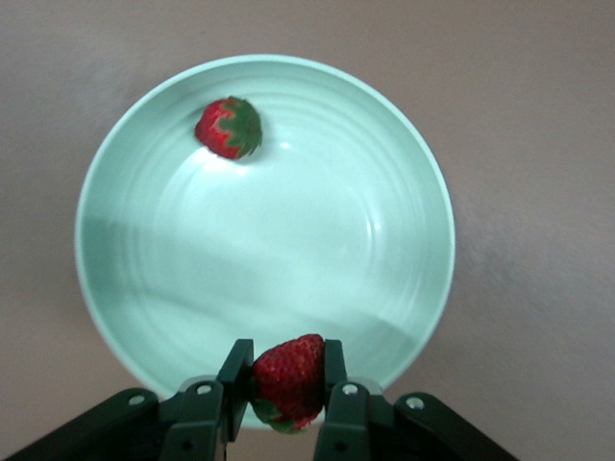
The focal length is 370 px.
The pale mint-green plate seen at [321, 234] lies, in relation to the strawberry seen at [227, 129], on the right side of it in the image.
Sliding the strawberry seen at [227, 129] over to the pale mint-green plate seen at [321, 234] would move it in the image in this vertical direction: down.
